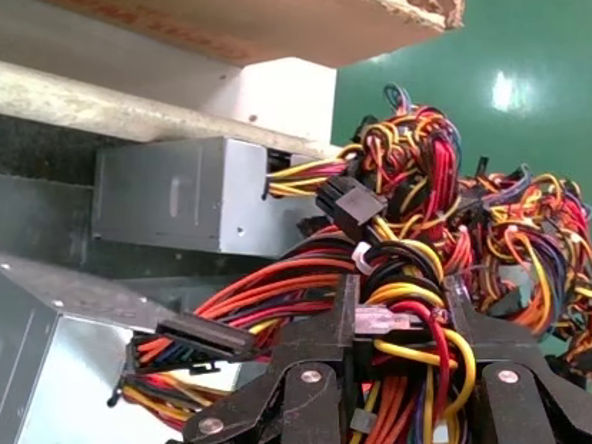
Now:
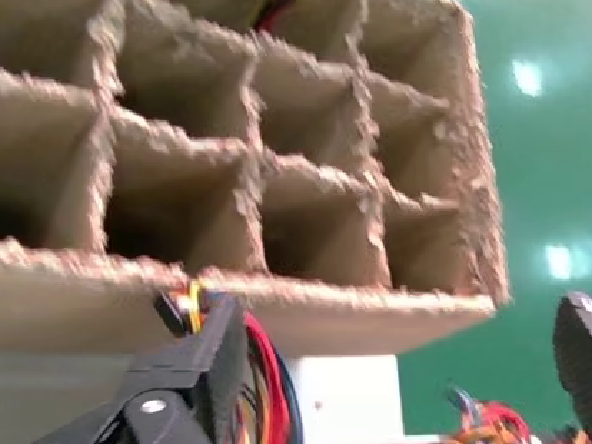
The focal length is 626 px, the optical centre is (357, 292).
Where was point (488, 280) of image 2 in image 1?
[445, 0]
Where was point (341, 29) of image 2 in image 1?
out of view
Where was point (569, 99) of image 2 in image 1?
out of view
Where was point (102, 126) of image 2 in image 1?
out of view
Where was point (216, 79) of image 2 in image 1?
out of view
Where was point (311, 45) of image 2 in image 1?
out of view
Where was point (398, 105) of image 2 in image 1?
out of view
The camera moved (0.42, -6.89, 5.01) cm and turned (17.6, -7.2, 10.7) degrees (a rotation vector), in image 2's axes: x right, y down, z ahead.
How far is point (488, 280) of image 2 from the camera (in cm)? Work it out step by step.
In image 1: (445, 0)
Lens distortion: small
Corrected for the turn = (445, 0) rotated by (-17.6, 7.2, -10.7) degrees = (480, 189)
Shift in y = 189 - 280 = -91 px
Pixels from centre = 189 - 292 = -103 px
Depth = (focal length · move down - pixels from centre · move ahead) / shift = (626 · (-6.89) - (-103) · 5.01) / (-91) = (-4313.14 - (-516.03)) / (-91) = -3797.11 / (-91) = 41.7 cm
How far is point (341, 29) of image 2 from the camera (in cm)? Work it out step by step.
In image 1: out of view, so can't triangulate
Depth by eye ≈ 48.5 cm
